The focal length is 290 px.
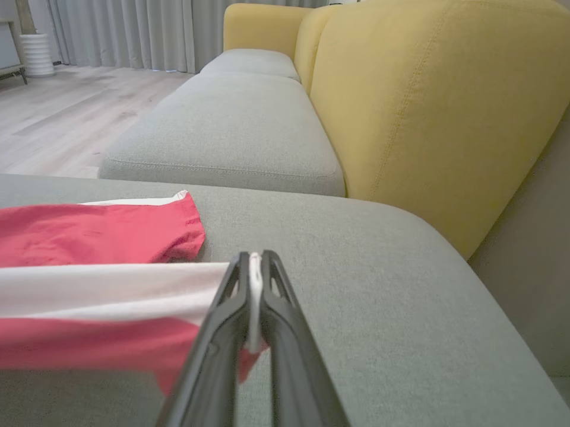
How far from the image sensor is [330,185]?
0.672 metres

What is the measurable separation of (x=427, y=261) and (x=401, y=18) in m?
0.471

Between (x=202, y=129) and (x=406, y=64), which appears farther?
(x=202, y=129)

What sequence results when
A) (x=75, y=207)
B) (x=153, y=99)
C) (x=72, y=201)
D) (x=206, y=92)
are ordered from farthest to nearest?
(x=153, y=99), (x=206, y=92), (x=72, y=201), (x=75, y=207)

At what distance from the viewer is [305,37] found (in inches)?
72.98

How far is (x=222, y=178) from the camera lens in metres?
0.618

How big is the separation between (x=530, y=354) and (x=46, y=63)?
3771mm

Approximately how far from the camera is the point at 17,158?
4.155 feet

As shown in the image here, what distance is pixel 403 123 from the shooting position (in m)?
0.557

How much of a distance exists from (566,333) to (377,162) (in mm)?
461

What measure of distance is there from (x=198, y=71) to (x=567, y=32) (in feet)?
11.300

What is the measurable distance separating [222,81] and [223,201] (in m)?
0.932

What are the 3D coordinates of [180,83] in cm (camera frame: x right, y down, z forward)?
(-101.2, -125.6, 281.8)

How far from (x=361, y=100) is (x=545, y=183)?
1.268 ft

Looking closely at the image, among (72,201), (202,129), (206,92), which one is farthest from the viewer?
(206,92)

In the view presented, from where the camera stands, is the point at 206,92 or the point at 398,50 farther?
the point at 206,92

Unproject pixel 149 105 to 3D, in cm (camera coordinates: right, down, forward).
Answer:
(-100.6, -80.1, 213.1)

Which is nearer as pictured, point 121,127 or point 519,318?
point 519,318

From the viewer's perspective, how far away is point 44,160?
4.164 ft

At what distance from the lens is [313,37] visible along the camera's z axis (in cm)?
153.9

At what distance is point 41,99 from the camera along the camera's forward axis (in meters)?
2.044

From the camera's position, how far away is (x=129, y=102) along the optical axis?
2.160 m

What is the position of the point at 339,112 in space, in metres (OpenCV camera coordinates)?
(0.149, -0.278, 0.858)
